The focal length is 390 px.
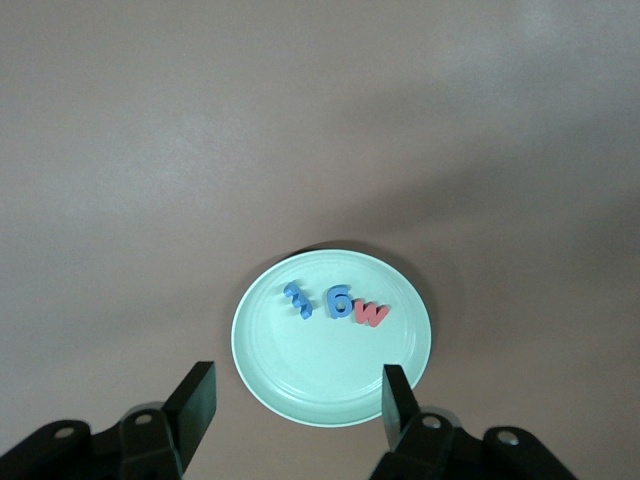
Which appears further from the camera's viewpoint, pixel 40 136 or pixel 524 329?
pixel 524 329

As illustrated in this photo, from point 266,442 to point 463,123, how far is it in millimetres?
406

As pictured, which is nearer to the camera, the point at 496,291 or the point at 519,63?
the point at 519,63

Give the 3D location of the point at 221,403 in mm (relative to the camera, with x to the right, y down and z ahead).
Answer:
(-114, 179, 435)

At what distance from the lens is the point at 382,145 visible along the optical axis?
1.188 ft

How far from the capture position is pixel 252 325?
40.0cm

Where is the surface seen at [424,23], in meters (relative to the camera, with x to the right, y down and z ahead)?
(0.088, -0.192, 0.334)

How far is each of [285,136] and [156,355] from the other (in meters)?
0.27

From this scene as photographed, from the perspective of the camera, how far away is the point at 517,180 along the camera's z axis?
0.37 metres

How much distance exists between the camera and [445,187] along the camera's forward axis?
0.37 metres

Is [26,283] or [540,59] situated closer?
[540,59]

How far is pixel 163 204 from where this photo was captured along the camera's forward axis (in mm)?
373

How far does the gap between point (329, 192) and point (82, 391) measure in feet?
1.15

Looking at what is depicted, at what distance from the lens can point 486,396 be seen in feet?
1.44

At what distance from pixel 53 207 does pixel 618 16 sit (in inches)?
21.41

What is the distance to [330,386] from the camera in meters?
0.43

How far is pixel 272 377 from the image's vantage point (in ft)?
1.37

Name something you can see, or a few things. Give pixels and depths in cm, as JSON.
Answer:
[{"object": "red m-like letter", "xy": [370, 314], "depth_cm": 39.4}]
